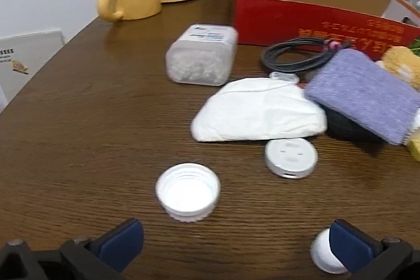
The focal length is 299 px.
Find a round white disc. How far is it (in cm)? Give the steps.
Location: (291, 158)
Edges: (264, 158), (318, 158)
Size in pixels = 318 - 264 = 54 px
Real size: about 4.3 cm
Distance from the camera = focal length * real size / size in pixels = 299 * 4.3 / 54 = 23.8 cm
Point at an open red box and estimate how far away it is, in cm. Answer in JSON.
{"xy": [317, 23], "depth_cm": 35.5}
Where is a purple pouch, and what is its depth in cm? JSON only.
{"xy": [363, 97], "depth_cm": 24.1}
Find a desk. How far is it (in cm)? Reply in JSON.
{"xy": [77, 119], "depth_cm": 26.2}
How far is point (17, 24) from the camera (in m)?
0.798
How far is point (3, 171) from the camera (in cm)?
20.8
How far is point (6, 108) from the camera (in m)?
0.273
